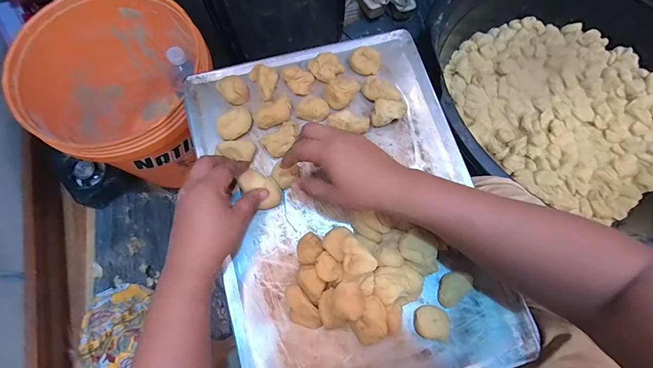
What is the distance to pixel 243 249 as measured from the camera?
38.9 cm

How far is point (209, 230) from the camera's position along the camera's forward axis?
0.312 m

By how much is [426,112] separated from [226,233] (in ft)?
0.996

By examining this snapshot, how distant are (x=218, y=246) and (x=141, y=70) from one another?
61.7 centimetres

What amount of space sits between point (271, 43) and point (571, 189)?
31.79 inches

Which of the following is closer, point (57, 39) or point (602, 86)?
point (57, 39)

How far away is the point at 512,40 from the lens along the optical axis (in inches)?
33.17

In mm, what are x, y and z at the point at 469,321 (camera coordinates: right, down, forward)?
(169, 161, 378)

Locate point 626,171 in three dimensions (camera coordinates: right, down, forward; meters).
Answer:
(0.714, -0.030, 0.766)

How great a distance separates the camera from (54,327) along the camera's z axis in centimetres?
65.8

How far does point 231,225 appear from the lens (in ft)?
1.080

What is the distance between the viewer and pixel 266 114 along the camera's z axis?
0.411m

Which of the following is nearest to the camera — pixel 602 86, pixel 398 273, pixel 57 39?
pixel 398 273

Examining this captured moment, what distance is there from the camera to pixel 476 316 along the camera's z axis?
14.93 inches

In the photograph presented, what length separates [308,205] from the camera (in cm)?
40.9

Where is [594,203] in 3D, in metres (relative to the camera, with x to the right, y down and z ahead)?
(0.606, 0.044, 0.728)

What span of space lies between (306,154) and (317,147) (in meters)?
0.015

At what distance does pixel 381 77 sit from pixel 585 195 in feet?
2.031

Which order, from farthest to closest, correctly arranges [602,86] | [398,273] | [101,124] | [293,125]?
[602,86] → [101,124] → [293,125] → [398,273]

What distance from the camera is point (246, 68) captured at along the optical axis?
447 mm

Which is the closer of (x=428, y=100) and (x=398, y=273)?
(x=398, y=273)

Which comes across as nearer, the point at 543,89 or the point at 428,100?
the point at 428,100

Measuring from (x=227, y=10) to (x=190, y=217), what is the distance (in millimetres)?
578
